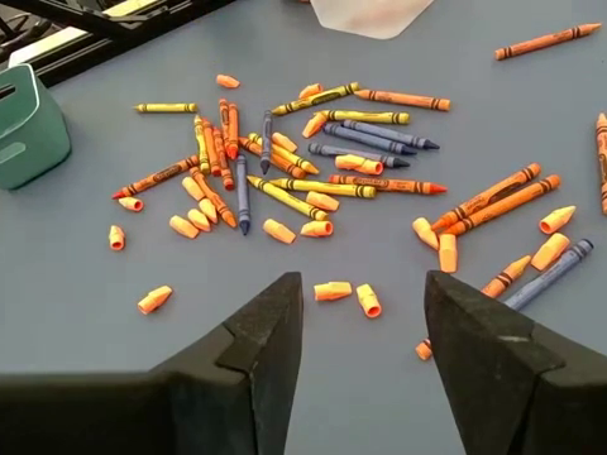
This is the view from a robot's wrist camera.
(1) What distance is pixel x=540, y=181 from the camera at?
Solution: 10.7 in from the camera.
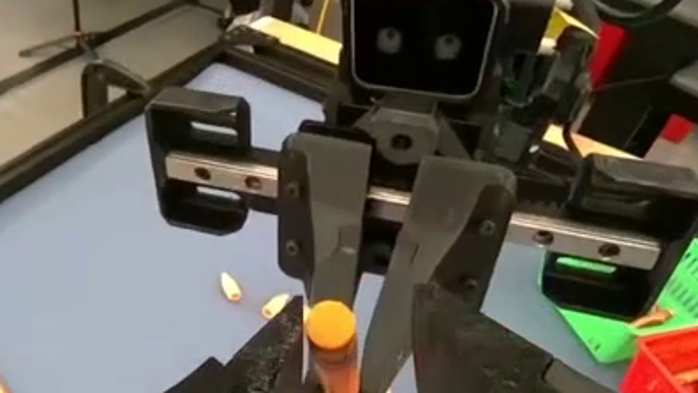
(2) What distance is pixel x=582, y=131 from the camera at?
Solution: 40.3 in from the camera.
